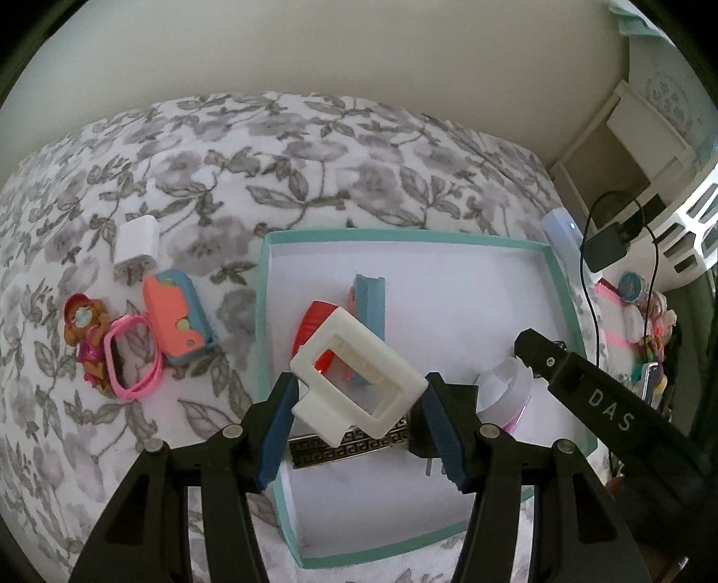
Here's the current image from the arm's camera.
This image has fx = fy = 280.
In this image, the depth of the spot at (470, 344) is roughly 215 mm.
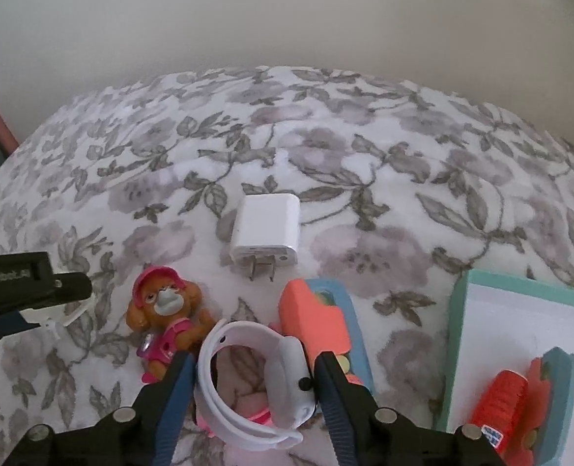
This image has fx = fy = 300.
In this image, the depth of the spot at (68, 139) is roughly 406 mm.
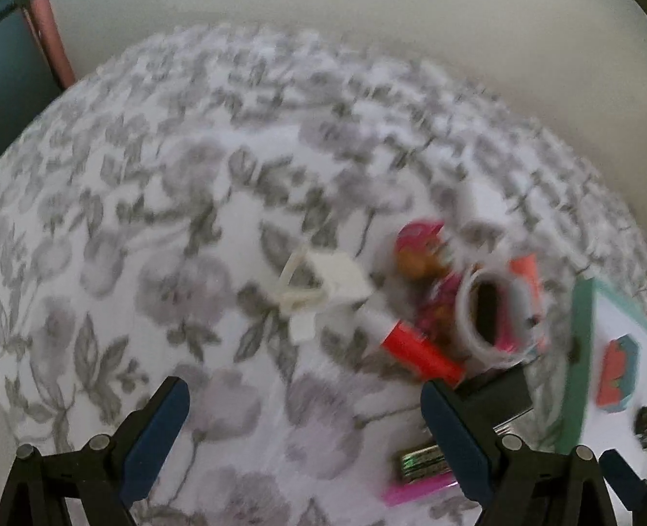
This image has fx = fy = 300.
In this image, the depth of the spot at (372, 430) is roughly 154 mm.
